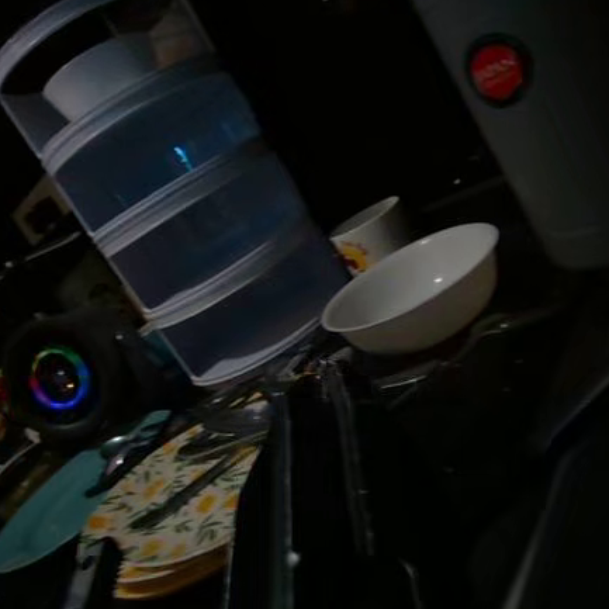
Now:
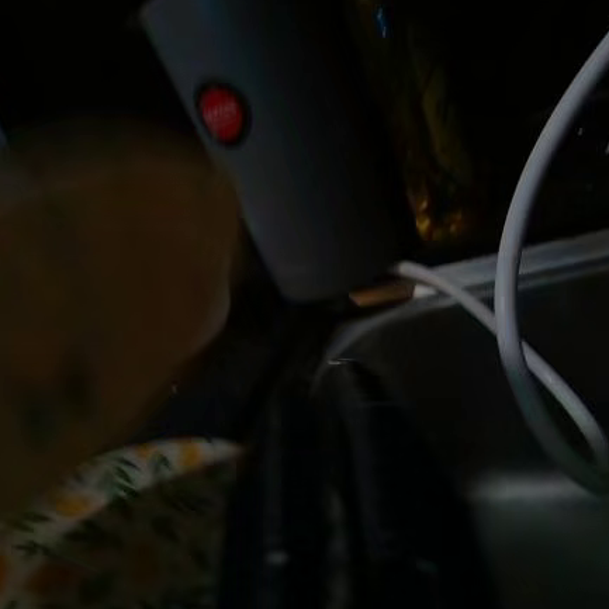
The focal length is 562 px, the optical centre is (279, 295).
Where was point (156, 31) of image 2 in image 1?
out of view
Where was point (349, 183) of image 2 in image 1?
out of view
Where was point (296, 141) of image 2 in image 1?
[581, 91]
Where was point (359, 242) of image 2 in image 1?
out of view
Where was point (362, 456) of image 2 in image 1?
on the gripper
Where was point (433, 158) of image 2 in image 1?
out of view
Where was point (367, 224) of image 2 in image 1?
out of view
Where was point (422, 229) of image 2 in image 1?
out of view
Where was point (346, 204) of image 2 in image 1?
out of view
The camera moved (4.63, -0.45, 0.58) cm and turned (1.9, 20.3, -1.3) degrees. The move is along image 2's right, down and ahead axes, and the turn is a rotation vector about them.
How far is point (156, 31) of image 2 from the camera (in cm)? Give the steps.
Match in image 1: out of view, so can't triangulate
Depth: about 38.9 cm
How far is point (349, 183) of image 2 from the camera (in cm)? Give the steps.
Match in image 1: out of view, so can't triangulate
Depth: about 40.6 cm
